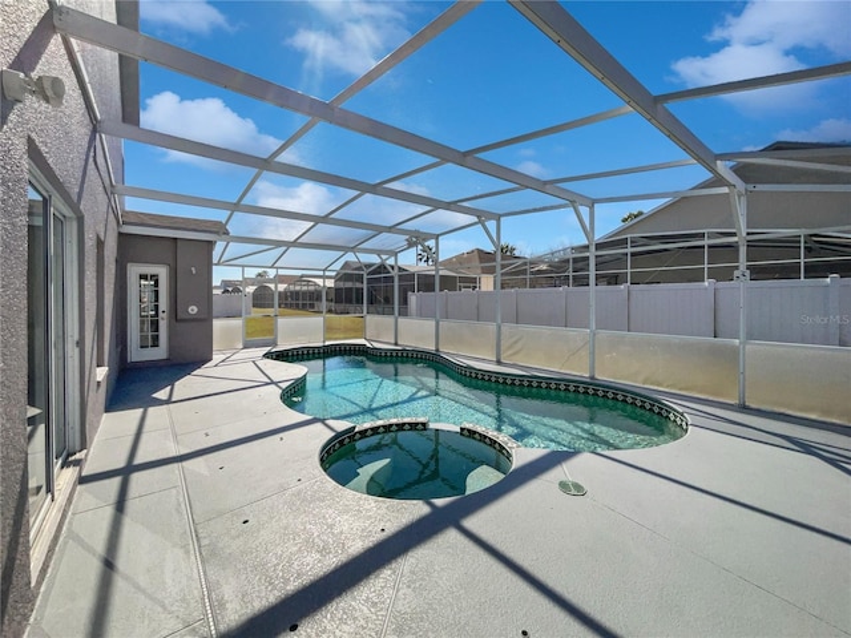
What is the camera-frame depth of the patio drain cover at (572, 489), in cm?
297.1
